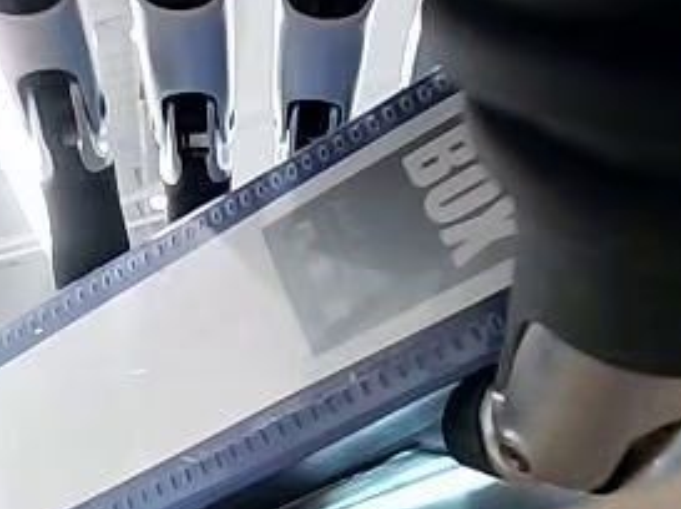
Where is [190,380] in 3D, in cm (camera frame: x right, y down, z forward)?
(-2.1, 1.8, 10.8)

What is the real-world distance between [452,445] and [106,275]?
0.191ft

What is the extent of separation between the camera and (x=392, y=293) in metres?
0.105

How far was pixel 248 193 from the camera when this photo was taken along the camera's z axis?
0.116 m

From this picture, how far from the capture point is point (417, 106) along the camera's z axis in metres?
0.118

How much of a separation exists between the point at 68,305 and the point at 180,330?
0.021m

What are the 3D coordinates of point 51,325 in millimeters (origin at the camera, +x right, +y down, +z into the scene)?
(-45, 11, 117)

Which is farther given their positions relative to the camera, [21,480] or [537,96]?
[21,480]

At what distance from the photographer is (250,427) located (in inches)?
4.10

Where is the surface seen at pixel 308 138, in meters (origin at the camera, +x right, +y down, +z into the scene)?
(-0.007, -0.024, 0.170)

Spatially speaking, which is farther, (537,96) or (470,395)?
(470,395)

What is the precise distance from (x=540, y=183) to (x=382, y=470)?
0.091 metres

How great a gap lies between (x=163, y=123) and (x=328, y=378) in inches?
3.26

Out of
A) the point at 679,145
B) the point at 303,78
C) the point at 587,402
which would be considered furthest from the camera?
the point at 303,78

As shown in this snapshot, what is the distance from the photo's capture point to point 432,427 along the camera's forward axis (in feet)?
0.404

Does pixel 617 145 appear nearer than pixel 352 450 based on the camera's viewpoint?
Yes

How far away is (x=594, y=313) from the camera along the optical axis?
0.076m

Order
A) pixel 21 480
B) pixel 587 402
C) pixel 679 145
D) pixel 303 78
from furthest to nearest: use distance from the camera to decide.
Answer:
pixel 303 78 > pixel 21 480 > pixel 587 402 > pixel 679 145

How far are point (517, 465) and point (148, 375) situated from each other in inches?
2.04

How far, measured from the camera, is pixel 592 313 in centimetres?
7.6

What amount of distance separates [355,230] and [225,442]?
0.112 ft

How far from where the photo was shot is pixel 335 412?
0.104 metres

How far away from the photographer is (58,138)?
13.9 centimetres
